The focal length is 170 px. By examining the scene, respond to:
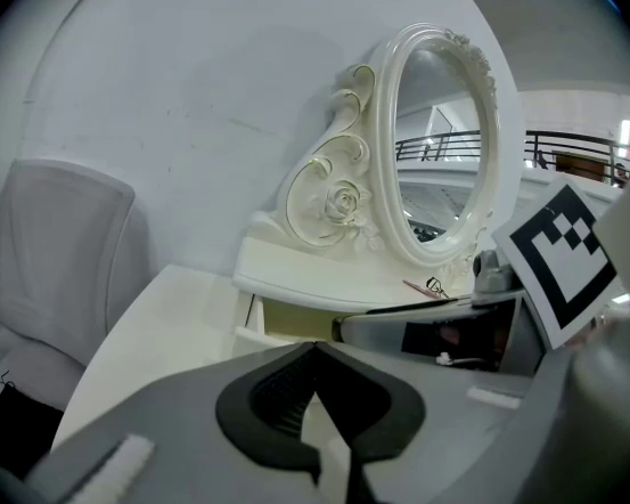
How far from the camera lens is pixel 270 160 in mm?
252

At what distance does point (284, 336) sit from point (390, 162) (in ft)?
1.00

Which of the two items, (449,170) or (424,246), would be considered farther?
(449,170)

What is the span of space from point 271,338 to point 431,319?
98 millimetres

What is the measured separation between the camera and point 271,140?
243 millimetres

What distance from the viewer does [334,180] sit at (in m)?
0.25

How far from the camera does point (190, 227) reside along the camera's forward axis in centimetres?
24.4

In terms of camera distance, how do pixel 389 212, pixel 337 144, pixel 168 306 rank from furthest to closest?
1. pixel 389 212
2. pixel 337 144
3. pixel 168 306

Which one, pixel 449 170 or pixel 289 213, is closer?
pixel 289 213

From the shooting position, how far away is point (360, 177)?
265mm

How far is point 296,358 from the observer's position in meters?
0.08

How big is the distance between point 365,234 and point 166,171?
13.70 inches

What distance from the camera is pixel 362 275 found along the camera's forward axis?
283mm

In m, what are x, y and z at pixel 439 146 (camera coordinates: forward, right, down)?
(3.365, 3.065, -2.662)

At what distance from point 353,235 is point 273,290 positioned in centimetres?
19.8

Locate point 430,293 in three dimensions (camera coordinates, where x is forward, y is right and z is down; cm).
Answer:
(31.9, 24.5, 8.7)

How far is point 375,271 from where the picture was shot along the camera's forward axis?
1.130 feet
